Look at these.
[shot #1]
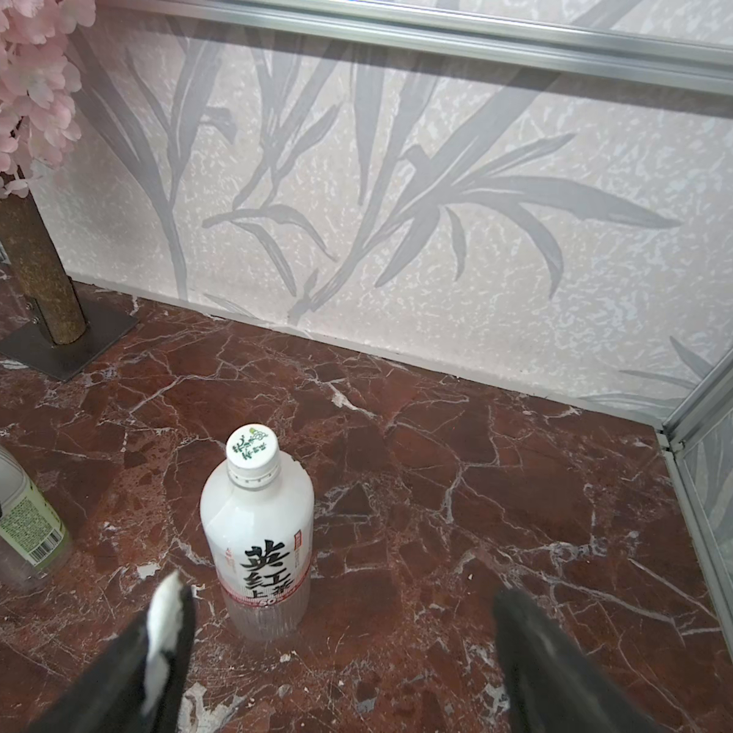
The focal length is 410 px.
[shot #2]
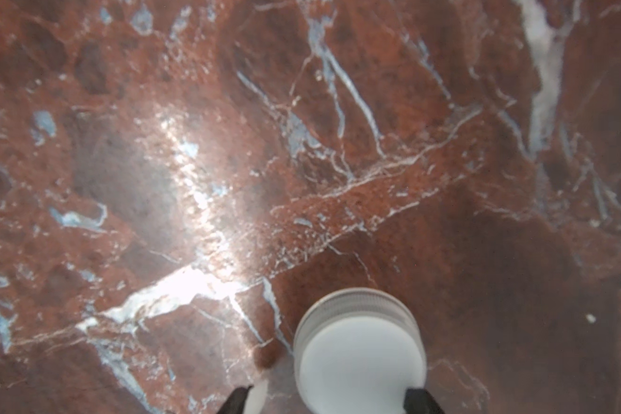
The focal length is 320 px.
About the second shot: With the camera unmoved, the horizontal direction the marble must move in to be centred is right.
